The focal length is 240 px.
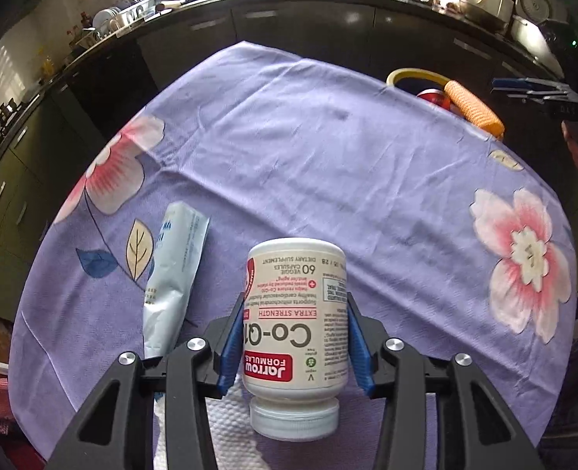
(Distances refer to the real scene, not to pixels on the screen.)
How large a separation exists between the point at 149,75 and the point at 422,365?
1.10 metres

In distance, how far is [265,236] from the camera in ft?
0.53

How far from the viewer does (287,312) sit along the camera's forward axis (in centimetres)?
8.6

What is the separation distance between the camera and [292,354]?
8.0 centimetres

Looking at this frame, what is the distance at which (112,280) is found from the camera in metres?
0.15

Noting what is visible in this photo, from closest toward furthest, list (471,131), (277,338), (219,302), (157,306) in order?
(277,338) < (157,306) < (219,302) < (471,131)

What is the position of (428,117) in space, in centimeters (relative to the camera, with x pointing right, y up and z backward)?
(15.0, 12.9, -20.5)

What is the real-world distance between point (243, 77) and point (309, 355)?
0.969 feet

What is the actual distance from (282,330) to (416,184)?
0.16 metres

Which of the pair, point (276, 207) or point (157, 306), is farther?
point (276, 207)

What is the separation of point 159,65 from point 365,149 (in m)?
0.92

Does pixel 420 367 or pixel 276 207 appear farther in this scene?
pixel 276 207

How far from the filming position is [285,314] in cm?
8.6

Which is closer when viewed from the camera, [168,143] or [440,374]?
[440,374]

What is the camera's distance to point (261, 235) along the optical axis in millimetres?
161

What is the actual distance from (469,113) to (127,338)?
52.9cm

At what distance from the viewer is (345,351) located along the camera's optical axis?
3.52 inches

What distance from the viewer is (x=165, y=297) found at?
12.1 centimetres

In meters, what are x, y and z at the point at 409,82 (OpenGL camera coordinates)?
(0.234, 0.301, -0.354)

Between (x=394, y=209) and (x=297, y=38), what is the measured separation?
2.204 feet

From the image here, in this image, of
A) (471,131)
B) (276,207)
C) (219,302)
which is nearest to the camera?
(219,302)

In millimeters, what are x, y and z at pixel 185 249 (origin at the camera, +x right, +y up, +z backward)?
(-66, -9, -141)

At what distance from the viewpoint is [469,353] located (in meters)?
0.11
